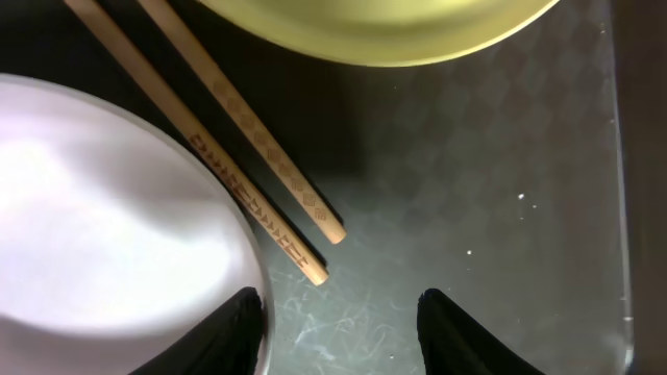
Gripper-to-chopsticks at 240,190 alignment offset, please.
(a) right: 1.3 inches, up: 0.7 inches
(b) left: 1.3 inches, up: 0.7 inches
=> (b) left: 1.3 inches, up: 0.7 inches
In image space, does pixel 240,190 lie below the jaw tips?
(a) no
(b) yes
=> (a) no
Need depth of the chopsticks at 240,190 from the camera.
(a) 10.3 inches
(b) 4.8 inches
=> (b) 4.8 inches
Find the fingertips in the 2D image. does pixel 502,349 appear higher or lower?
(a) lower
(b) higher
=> (a) lower
